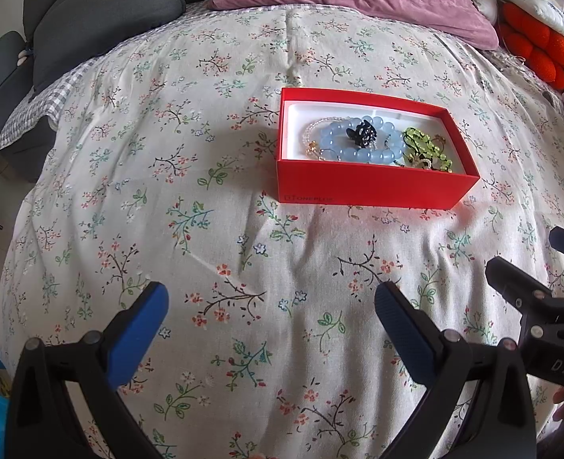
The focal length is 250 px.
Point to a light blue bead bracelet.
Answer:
(354, 151)

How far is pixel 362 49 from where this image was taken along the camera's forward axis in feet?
0.934

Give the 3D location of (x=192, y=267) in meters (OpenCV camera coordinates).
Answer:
(-0.071, 0.031, 0.185)

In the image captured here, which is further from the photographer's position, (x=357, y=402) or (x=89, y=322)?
(x=89, y=322)

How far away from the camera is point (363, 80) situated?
27.7 centimetres

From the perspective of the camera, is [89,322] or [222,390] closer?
[222,390]

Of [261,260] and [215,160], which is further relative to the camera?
[215,160]

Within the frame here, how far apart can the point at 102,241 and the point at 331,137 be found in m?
0.243

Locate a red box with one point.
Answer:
[368, 188]

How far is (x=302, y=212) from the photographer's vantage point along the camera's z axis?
210mm

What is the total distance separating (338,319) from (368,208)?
3.91 inches

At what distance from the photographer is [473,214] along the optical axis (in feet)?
0.645

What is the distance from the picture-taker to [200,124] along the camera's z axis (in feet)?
0.833

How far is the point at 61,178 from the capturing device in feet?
0.844

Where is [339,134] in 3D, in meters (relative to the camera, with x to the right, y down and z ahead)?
(0.050, -0.079, 0.193)

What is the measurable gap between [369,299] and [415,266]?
1.97 inches

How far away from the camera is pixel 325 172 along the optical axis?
0.172 metres

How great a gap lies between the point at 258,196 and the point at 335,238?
0.074 metres

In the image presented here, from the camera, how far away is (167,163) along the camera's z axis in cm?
23.2
